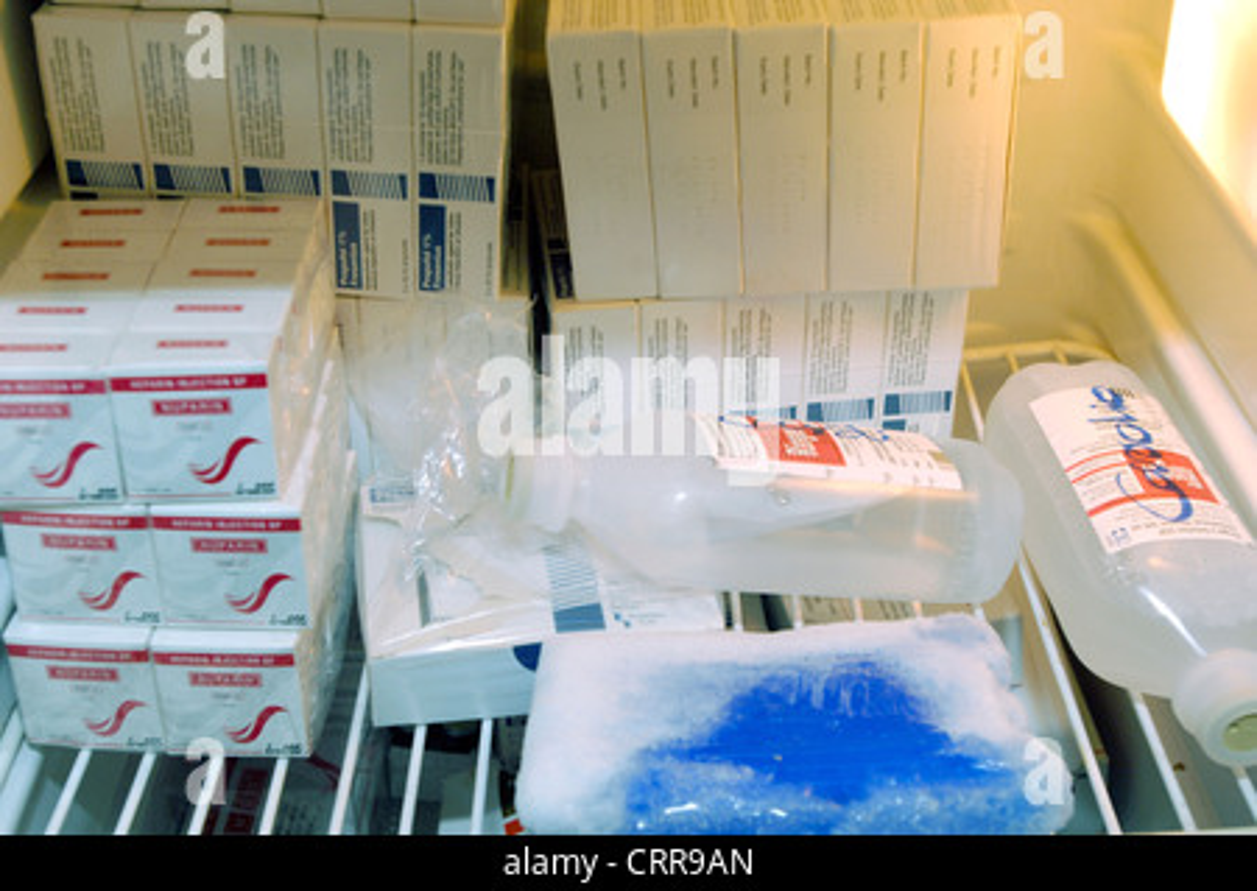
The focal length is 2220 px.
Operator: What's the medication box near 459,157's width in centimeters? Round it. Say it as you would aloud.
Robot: Three centimetres
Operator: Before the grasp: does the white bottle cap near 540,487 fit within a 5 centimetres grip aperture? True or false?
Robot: True
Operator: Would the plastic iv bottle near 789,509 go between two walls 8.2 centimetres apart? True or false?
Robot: True
